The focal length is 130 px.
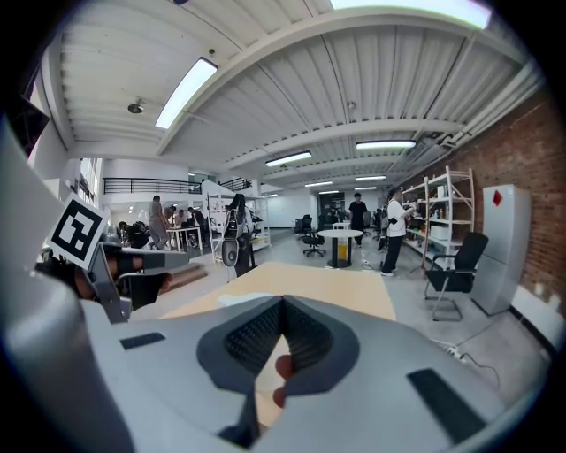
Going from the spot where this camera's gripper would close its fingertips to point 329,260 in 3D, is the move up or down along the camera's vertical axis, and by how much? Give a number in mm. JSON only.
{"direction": "down", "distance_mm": 747}

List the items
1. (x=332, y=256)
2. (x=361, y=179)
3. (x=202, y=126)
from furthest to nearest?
(x=361, y=179)
(x=332, y=256)
(x=202, y=126)

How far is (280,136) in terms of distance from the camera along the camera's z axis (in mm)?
2525

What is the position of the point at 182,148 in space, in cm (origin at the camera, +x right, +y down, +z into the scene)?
(-222.6, -175.1, 224.5)

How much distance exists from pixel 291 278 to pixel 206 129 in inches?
108.85

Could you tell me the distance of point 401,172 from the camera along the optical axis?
13.258 feet

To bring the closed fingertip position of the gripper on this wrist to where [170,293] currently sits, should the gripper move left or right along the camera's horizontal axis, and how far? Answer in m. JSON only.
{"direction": "left", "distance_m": 2.014}

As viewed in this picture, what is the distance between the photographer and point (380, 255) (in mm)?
3112

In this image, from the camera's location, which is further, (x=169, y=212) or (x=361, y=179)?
(x=361, y=179)

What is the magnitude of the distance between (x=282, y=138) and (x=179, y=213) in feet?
13.308

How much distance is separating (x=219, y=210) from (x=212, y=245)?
0.980 metres

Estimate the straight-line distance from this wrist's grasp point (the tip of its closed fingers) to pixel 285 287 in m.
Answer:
0.795

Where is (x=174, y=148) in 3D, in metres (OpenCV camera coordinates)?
(-2.364, -1.725, 2.140)

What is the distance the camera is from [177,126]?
1.370 meters

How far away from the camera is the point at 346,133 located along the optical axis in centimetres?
205.6

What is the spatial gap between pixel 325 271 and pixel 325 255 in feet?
8.861

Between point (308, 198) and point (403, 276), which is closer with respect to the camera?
point (403, 276)

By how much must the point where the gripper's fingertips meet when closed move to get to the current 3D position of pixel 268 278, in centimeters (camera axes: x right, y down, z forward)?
(-11.3, 32.0, 85.2)

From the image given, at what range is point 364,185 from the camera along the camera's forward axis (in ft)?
16.078

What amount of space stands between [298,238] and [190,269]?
4364 mm

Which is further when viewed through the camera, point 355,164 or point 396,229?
point 355,164

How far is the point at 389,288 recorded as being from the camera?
1.745 metres

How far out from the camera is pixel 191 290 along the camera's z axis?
1.965 meters

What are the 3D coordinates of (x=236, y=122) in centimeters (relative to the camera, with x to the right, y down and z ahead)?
(-83.4, -184.2, 189.9)

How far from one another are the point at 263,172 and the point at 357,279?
485.9 centimetres

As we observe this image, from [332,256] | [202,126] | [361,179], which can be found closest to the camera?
[202,126]

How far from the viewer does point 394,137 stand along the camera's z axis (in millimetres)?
2161
